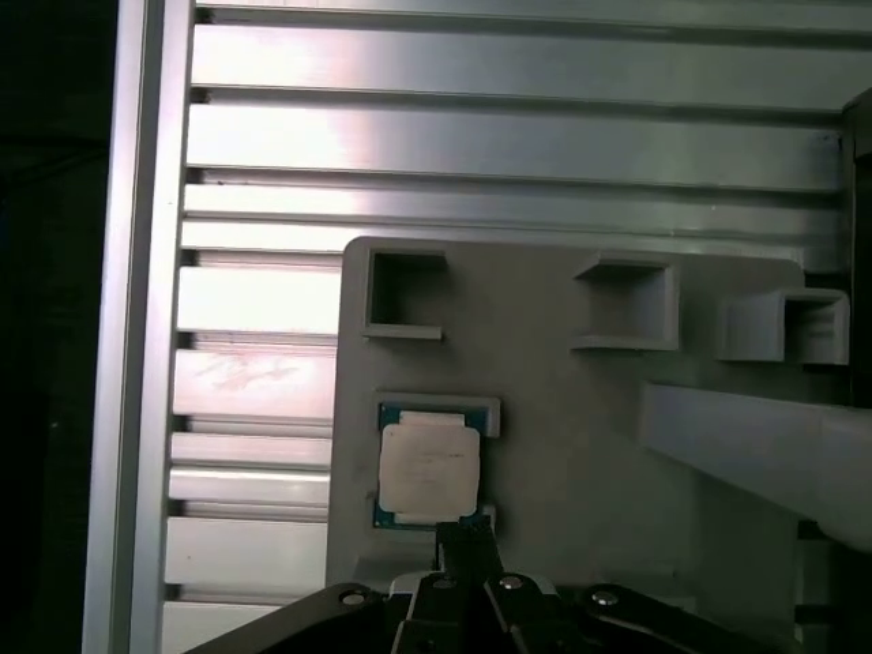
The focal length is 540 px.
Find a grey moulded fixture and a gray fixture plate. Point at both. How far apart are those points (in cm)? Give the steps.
Grey moulded fixture: pixel (631, 289), depth: about 24.9 cm
Gray fixture plate: pixel (594, 507), depth: about 24.9 cm
Difference across the image: about 10.2 cm
Depth difference = 24.9 - 24.9 = 0.0 cm
Distance = sqrt(difference across the image^2 + depth difference^2) = sqrt(10.2^2 + 0.0^2) = 10.2 cm
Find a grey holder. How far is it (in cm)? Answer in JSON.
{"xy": [797, 326], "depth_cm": 23.3}
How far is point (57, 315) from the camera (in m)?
1.10
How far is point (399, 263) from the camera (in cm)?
23.7
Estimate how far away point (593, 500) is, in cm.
24.9
